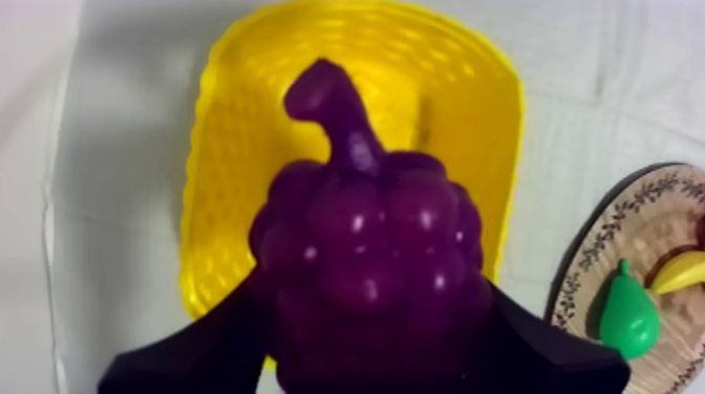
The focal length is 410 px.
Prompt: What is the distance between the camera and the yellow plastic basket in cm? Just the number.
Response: 31.3

